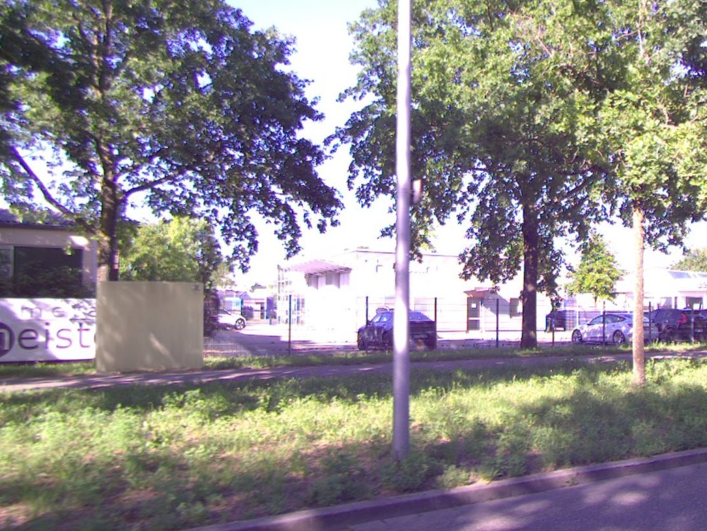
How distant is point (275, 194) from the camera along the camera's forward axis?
53.5ft

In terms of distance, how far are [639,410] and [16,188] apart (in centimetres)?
1649

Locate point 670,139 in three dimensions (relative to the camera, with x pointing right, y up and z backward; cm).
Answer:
(438, 168, -835)

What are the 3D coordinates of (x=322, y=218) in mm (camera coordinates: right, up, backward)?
(-759, 1225, -18010)

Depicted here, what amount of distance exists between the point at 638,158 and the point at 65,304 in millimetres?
15689

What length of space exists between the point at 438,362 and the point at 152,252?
4208cm

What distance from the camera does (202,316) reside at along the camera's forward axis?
2030 centimetres

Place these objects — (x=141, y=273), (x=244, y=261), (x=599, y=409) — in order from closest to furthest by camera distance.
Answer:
(x=599, y=409)
(x=244, y=261)
(x=141, y=273)

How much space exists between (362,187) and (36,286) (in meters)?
11.2

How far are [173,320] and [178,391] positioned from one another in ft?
33.2

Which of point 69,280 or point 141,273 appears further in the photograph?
point 141,273

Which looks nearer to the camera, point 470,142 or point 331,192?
point 470,142

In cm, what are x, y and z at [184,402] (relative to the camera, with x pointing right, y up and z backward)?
(-205, -164, -838)

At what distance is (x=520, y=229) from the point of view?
19.6 metres

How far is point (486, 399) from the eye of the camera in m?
8.53

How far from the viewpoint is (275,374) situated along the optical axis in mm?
11281

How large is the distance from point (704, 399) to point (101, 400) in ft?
26.4

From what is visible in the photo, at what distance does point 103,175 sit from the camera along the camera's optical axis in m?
16.3

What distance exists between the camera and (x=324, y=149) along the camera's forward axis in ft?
53.5

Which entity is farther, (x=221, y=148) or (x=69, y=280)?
(x=69, y=280)

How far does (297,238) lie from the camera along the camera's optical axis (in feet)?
60.2

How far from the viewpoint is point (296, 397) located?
918 cm

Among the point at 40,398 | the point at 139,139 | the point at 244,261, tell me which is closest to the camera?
the point at 40,398
